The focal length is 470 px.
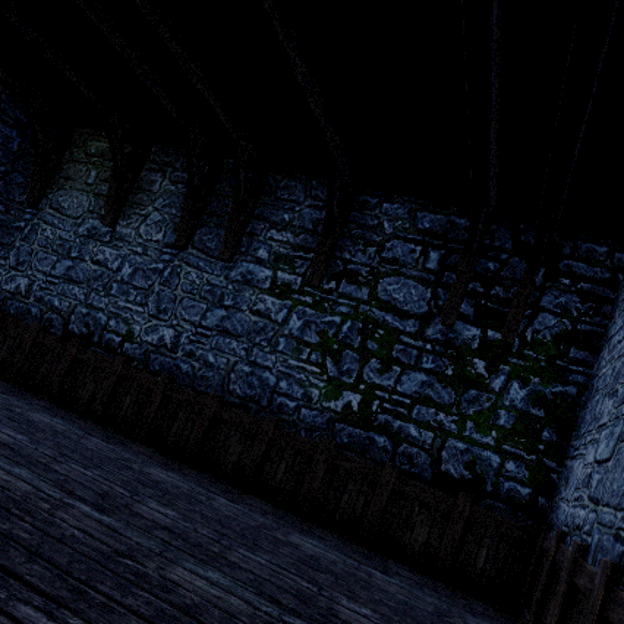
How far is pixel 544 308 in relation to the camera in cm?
625

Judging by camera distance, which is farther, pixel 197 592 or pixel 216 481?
pixel 216 481

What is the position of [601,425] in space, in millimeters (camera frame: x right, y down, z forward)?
(2759, 1070, 4053)

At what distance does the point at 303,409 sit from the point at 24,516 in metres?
4.16

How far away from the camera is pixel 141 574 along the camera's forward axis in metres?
2.89

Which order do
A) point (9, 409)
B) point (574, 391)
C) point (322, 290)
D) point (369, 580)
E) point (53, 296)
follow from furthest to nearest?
1. point (53, 296)
2. point (322, 290)
3. point (9, 409)
4. point (574, 391)
5. point (369, 580)

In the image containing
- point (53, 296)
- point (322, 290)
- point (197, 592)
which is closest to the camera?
point (197, 592)

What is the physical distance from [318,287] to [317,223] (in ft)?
3.87

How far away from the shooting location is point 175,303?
8.49m

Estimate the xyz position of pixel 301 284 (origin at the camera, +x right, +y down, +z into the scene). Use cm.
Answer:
(-13, -41, 775)

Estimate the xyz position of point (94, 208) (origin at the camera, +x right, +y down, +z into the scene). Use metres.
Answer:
(-4.05, -1.89, 9.91)

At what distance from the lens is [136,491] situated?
465 cm

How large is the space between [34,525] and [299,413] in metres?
4.16

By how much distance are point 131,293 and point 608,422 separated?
25.6 feet

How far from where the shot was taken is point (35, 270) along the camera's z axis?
9890mm

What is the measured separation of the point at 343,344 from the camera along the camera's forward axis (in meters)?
7.13

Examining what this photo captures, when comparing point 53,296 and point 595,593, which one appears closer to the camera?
point 595,593

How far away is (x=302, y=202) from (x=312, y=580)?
610 cm

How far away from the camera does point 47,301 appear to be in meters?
9.52

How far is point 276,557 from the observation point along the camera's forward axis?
404 cm

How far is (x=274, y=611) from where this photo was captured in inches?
116

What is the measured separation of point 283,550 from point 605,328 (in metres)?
4.95

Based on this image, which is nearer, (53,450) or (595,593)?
(595,593)
